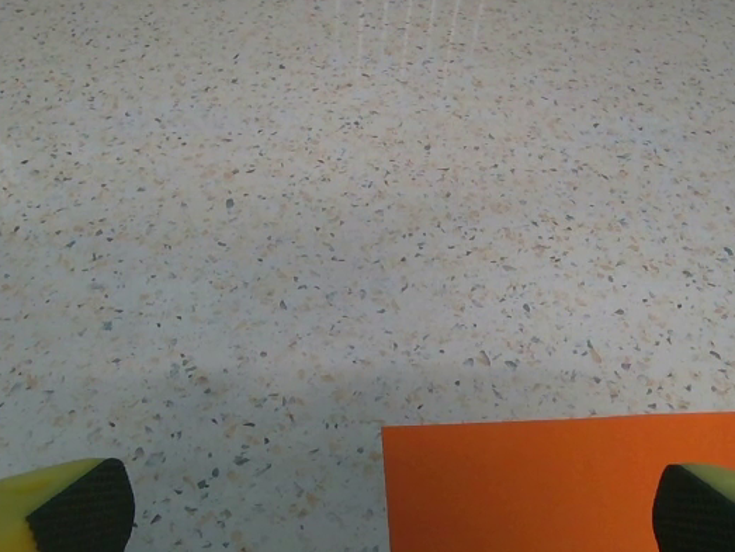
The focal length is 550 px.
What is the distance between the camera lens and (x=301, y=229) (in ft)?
0.730

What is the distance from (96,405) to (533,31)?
1.030ft

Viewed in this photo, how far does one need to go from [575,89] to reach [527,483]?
224 mm

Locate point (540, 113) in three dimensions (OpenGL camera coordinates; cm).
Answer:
(9.0, 8.4, -28.2)

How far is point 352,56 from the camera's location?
0.307 meters

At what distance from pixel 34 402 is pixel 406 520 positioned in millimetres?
121

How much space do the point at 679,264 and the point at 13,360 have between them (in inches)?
9.84

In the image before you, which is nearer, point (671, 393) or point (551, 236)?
point (671, 393)

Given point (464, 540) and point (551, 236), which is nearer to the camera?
point (464, 540)

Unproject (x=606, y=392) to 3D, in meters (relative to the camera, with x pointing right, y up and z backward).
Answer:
(0.081, -0.040, -0.182)

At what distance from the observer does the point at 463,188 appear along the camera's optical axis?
24.2 centimetres

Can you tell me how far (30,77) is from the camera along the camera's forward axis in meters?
0.280

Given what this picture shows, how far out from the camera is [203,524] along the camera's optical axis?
0.495 feet

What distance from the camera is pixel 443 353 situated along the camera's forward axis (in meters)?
0.189

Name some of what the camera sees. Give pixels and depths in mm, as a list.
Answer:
- sheet (567, 517): 155 mm

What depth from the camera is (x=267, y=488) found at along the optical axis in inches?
6.22

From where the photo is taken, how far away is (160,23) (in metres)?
0.320

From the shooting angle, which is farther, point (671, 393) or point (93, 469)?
point (671, 393)
